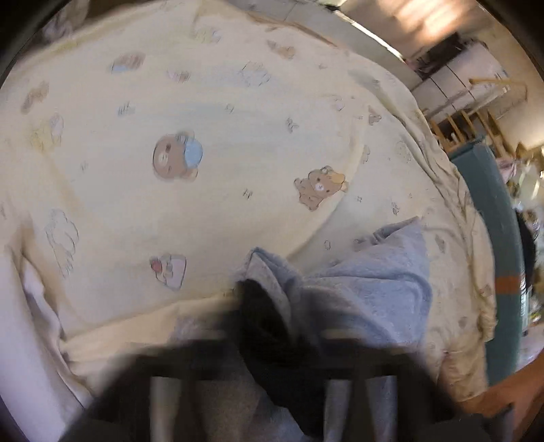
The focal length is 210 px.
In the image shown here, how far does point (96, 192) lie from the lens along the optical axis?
0.373 feet
